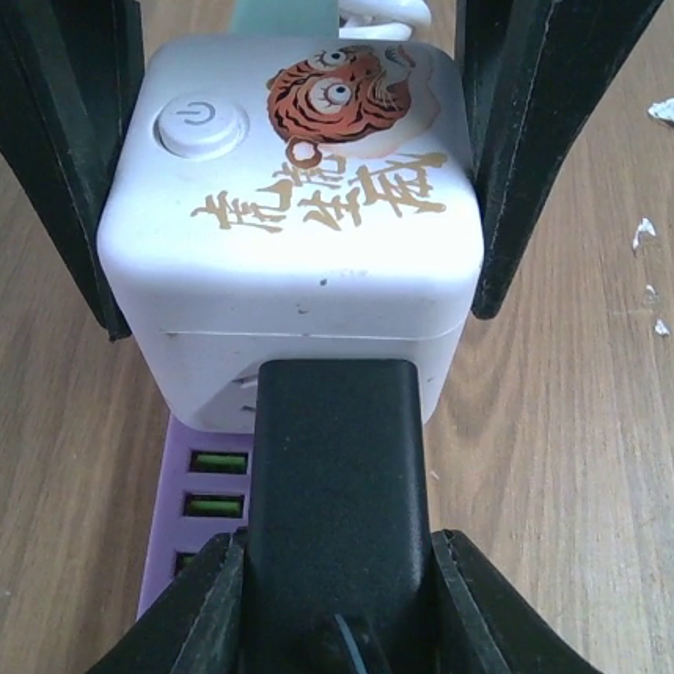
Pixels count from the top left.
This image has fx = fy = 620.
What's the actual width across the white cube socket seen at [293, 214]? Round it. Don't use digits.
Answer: Five centimetres
